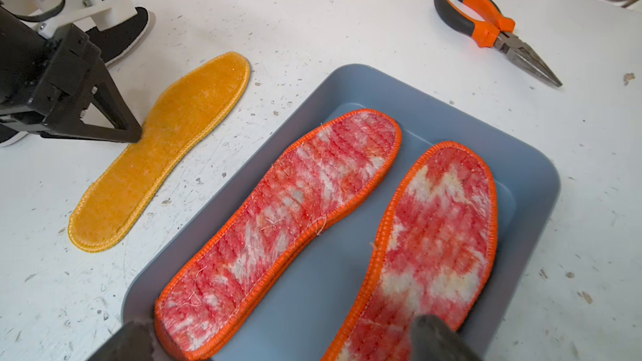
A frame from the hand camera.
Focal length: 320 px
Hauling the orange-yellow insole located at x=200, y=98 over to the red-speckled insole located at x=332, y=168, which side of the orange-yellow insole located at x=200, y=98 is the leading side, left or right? Right.
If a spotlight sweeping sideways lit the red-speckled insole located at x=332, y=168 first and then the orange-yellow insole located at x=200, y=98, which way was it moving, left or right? Left.
